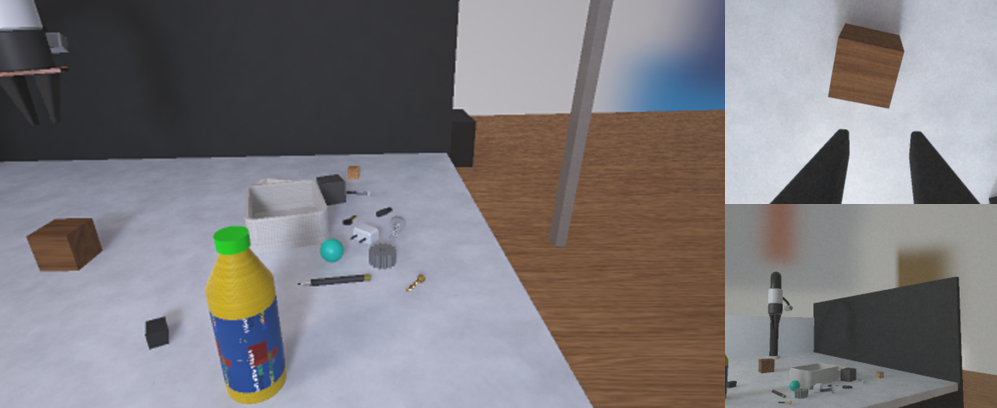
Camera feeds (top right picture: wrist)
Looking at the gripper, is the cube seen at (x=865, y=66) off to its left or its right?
left
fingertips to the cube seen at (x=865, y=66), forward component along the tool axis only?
153 mm
